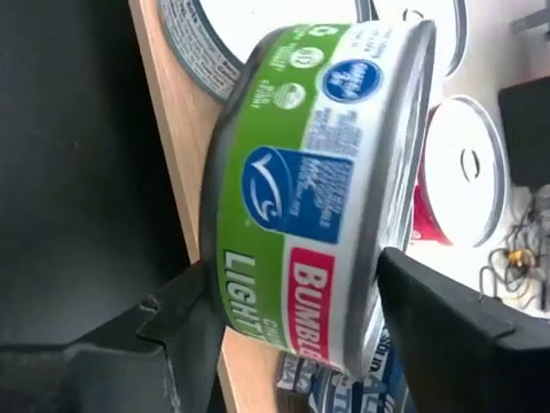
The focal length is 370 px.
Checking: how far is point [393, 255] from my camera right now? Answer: roughly 9.8cm
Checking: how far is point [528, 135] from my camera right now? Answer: roughly 206.8cm
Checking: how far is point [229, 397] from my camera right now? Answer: roughly 15.8cm
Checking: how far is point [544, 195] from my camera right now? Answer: roughly 231.0cm
